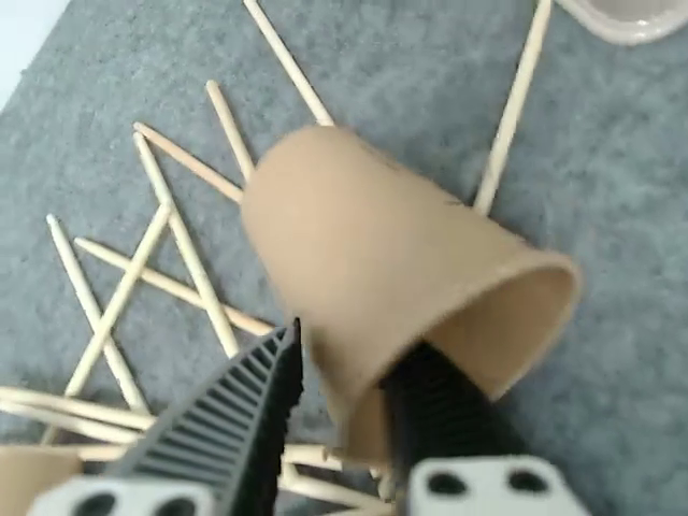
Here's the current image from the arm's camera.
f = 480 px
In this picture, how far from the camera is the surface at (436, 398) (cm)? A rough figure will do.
10 cm

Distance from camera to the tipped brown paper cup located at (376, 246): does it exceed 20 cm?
No

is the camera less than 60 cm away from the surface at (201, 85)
Yes

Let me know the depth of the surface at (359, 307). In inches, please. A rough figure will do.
5 in

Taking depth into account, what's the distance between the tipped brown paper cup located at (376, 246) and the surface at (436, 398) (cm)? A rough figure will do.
4 cm

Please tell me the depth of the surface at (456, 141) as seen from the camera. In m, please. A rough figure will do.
0.19 m

